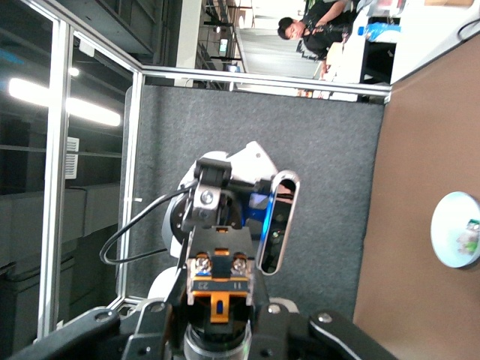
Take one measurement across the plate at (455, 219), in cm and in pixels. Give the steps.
True span ≈ 18.4 cm
Opposite edges: (455, 192), (455, 267)
Apparent span = 267 - 192 = 75 px
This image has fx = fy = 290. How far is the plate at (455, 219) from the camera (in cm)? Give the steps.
Depth = focal length · true span / apparent span = 290 · 18.4 / 75 = 71.1 cm
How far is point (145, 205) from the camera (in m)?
1.559
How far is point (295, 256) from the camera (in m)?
1.454
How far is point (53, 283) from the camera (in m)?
0.958
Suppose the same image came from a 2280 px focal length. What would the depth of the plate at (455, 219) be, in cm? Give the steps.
Depth = focal length · true span / apparent span = 2280 · 18.4 / 75 = 559.4 cm
